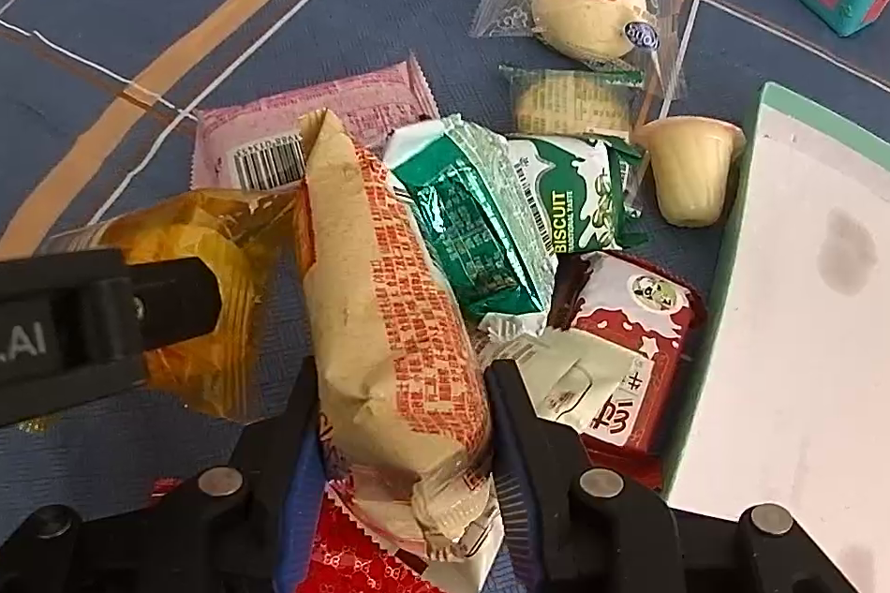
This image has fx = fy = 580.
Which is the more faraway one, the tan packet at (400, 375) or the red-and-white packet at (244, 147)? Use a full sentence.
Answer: Looking at the tan packet at (400, 375) and the red-and-white packet at (244, 147), the one further back is the red-and-white packet.
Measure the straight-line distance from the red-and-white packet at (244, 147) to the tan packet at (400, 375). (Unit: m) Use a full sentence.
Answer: From the red-and-white packet at (244, 147) to the tan packet at (400, 375) it is 0.133 m.
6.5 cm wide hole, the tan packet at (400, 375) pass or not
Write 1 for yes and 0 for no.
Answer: 1
